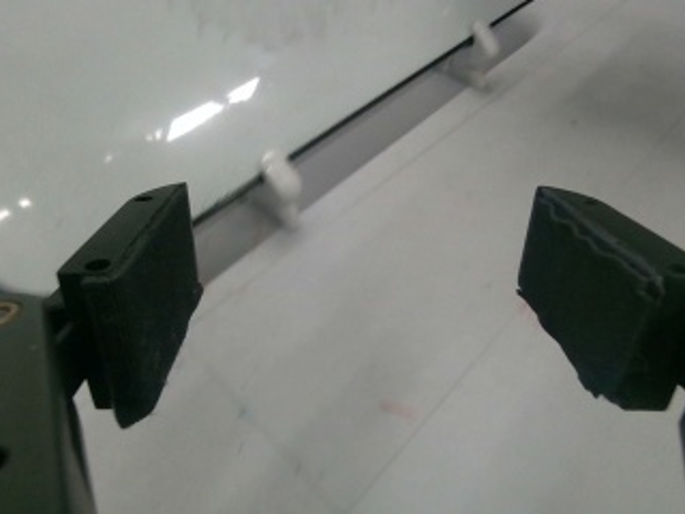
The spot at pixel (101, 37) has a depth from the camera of 16.9 cm.
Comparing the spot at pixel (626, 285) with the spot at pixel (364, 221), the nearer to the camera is the spot at pixel (626, 285).
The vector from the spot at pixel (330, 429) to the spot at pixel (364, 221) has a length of 10.2 cm.
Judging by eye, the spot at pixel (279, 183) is 19.8 cm from the camera.
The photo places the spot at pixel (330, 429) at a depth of 16.9 cm.
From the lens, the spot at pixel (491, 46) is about 28.0 cm away.
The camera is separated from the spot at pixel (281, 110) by 20.8 cm.
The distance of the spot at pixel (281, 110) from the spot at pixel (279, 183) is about 3.6 cm.
